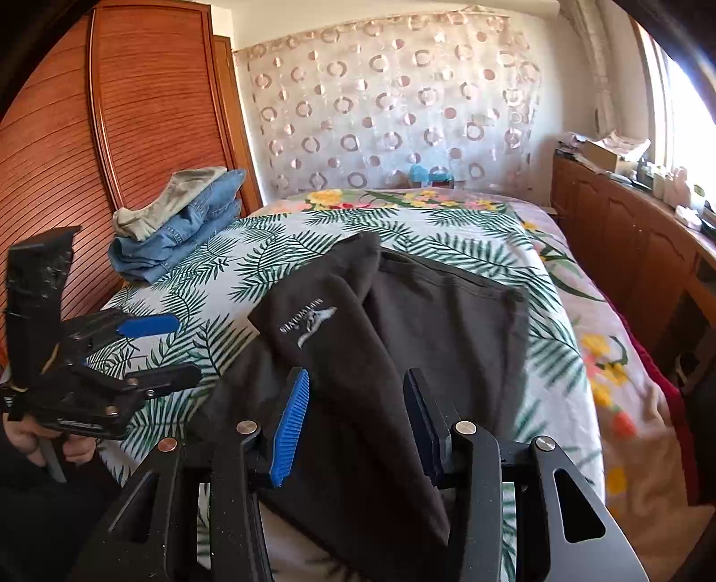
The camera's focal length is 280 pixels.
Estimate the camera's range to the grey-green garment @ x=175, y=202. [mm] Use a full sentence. The grey-green garment @ x=175, y=202 appears at a camera distance of 348 mm.
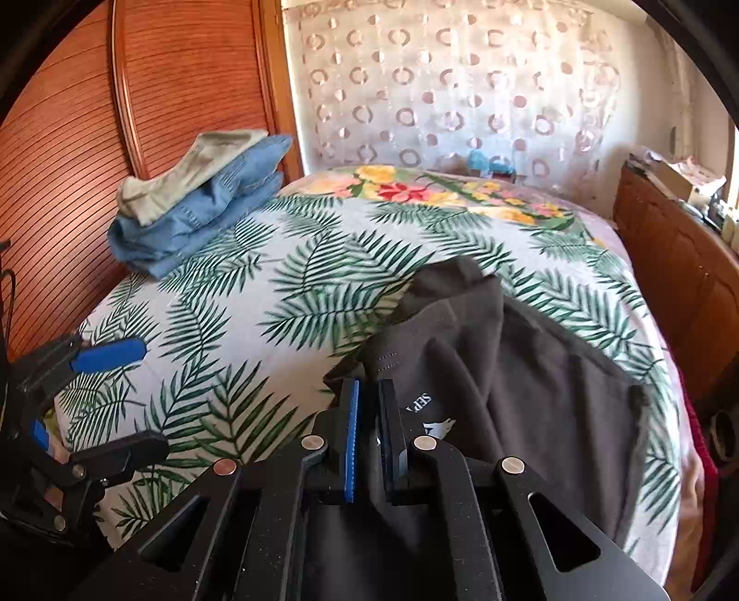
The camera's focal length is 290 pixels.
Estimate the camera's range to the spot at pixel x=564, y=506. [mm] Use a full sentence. The spot at pixel x=564, y=506 appears at a camera distance of 48 mm.
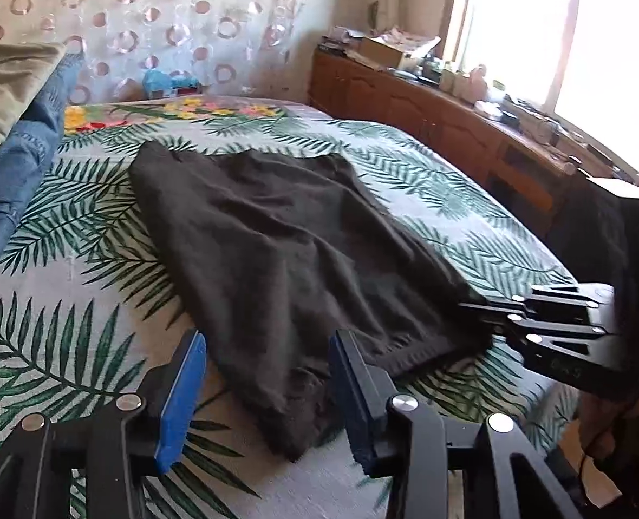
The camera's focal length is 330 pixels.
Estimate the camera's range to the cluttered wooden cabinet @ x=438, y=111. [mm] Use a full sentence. The cluttered wooden cabinet @ x=438, y=111 appears at a camera distance of 1332 mm.
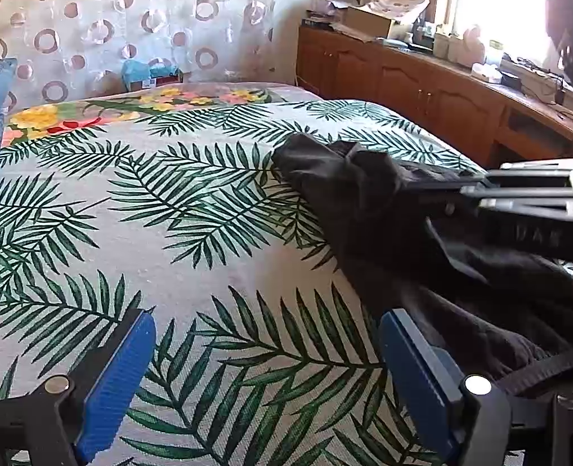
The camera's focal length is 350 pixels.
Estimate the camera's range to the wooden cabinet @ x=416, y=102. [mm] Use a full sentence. The wooden cabinet @ x=416, y=102 appears at a camera distance of 1352 mm.
